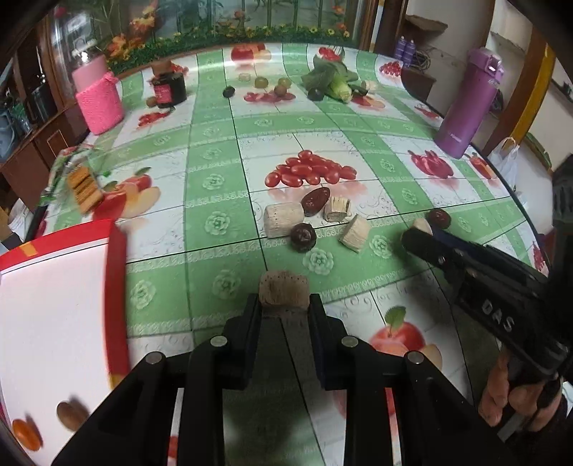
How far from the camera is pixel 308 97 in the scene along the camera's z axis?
12.61 inches

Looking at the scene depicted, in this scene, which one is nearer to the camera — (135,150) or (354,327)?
(354,327)

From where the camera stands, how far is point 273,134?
0.794 feet

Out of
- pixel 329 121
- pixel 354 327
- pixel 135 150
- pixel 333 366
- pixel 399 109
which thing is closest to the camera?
pixel 333 366

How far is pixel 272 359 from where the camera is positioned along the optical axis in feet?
0.396

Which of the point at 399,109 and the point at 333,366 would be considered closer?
the point at 333,366

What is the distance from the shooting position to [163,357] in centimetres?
6.3

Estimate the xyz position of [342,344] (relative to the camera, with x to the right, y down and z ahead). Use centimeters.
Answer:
(2.1, 3.7, 7.3)

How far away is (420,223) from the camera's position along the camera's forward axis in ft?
0.470

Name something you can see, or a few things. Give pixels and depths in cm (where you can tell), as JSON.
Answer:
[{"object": "red-rimmed white box", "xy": [53, 305]}, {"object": "dark round fruit", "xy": [303, 236], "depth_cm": 14.3}, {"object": "tablecloth", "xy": [214, 136], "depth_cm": 23.7}, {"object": "long date", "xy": [315, 200], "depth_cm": 17.2}]

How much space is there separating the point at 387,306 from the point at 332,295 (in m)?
0.042

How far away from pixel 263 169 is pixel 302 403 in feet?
0.644

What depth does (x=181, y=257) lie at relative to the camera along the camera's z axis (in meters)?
0.153

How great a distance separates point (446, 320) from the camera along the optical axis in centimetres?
13.6

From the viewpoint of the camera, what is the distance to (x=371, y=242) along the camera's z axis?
0.172 metres

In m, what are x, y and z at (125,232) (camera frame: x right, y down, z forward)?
(-0.141, -0.008, 0.160)

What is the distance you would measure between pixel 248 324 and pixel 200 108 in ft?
1.093

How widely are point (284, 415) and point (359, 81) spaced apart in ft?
1.839
